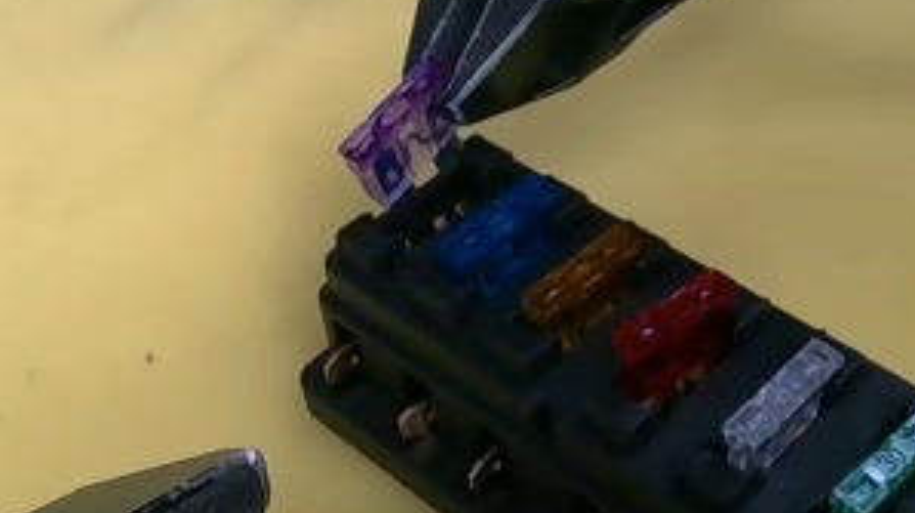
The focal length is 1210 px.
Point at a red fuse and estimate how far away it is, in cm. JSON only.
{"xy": [673, 342], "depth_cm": 16.1}
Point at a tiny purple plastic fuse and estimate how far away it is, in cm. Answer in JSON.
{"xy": [409, 127], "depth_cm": 17.3}
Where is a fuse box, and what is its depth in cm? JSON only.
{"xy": [741, 502], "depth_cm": 15.0}
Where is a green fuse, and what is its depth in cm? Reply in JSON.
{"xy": [913, 443], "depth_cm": 15.0}
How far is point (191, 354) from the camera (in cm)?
19.4
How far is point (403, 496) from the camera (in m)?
0.18
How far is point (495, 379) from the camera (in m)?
0.16
